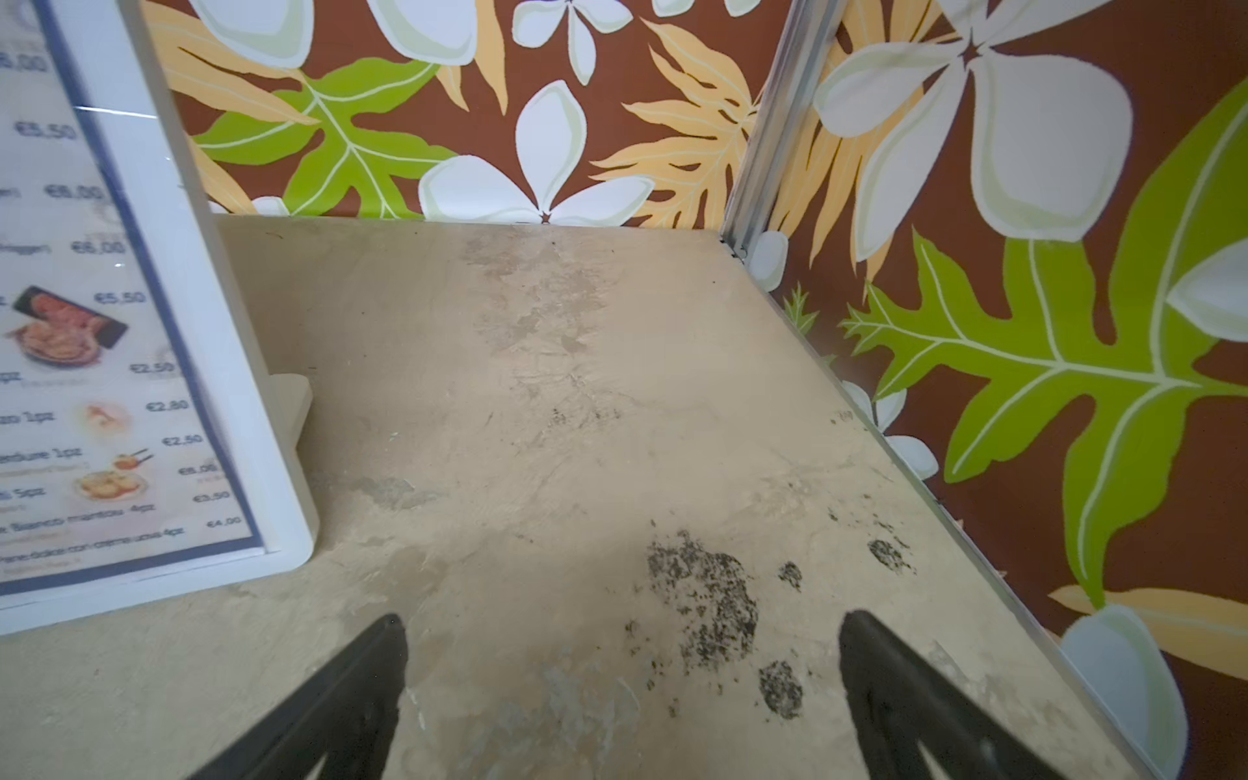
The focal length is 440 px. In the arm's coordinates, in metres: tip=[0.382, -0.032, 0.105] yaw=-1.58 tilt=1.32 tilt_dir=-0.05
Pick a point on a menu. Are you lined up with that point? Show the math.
Menu: at (119, 485)
Where the gripper would land if it went straight down: (584, 750)
Error right in the image: about -0.159 m
Error up in the image: about 0.048 m
Image right, in the arm's axes = (cos(yaw), sin(yaw)) = (cos(-1.58), sin(-1.58)) = (-0.009, -1.000)
Image up, in the arm's axes = (-sin(yaw), cos(yaw)) = (1.000, -0.009)
Move = error right * image right + error up * image up = -0.159 * (-0.009, -1.000) + 0.048 * (1.000, -0.009) = (0.049, 0.159) m
Goal = tip + move = (0.382, -0.032) + (0.049, 0.159) = (0.431, 0.127) m
Distance to move = sqrt(0.049^2 + 0.159^2) = 0.166 m
Lined up (within 0.02 m)? 0.166 >= 0.02, so no
